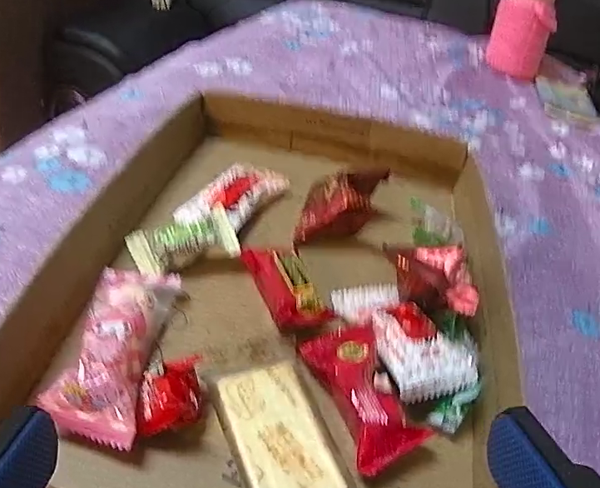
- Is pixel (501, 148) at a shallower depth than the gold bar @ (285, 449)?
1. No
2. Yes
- 1
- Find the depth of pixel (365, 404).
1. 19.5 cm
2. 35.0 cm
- 1
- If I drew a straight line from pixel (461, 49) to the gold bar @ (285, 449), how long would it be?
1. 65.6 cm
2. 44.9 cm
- 1
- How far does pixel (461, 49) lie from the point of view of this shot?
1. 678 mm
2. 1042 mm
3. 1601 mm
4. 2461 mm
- 1
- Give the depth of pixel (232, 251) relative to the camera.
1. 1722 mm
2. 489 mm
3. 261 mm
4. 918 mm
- 3
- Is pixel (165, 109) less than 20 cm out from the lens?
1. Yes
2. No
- 2
